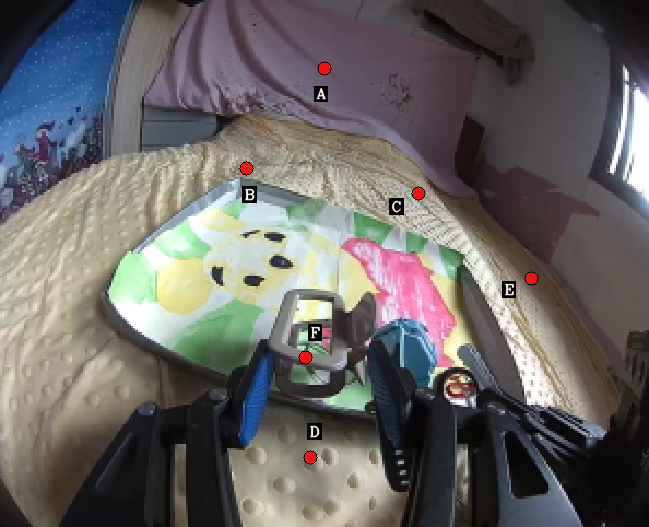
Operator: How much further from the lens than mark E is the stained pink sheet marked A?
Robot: About 30.6 cm.
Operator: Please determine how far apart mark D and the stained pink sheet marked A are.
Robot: About 150.4 cm.
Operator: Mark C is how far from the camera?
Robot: About 67.4 cm.
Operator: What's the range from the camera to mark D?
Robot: About 11.3 cm.
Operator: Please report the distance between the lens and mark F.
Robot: About 10.7 cm.
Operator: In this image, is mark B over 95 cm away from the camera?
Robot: No.
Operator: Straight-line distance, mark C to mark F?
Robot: About 70.8 cm.
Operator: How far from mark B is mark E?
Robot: About 94.9 cm.
